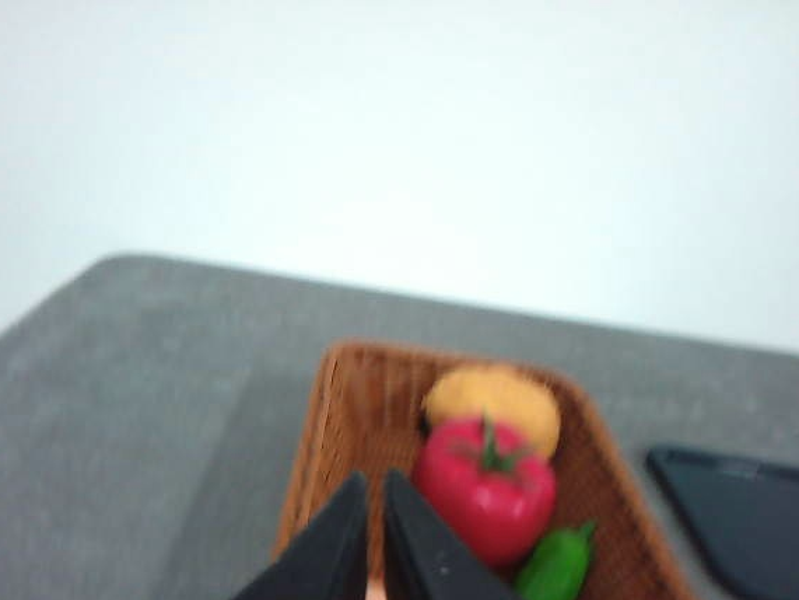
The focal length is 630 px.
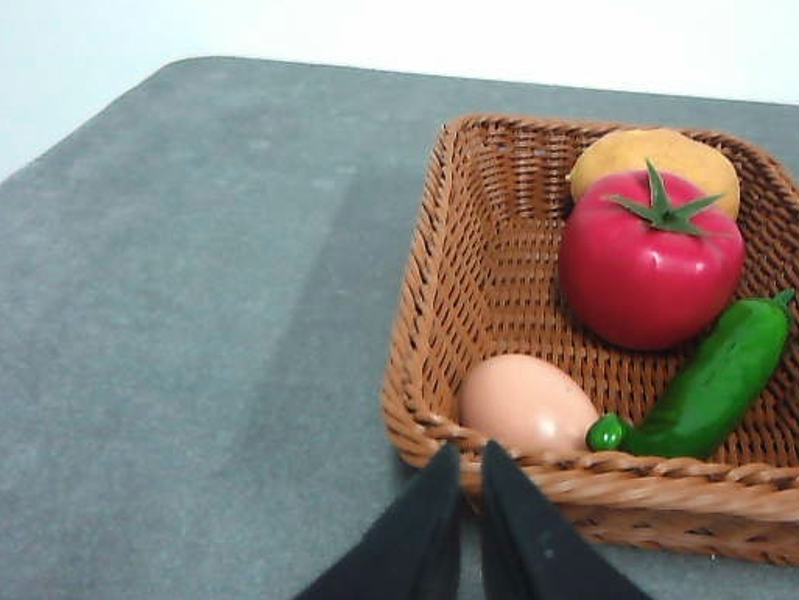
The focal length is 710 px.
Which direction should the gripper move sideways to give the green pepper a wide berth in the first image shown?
Left
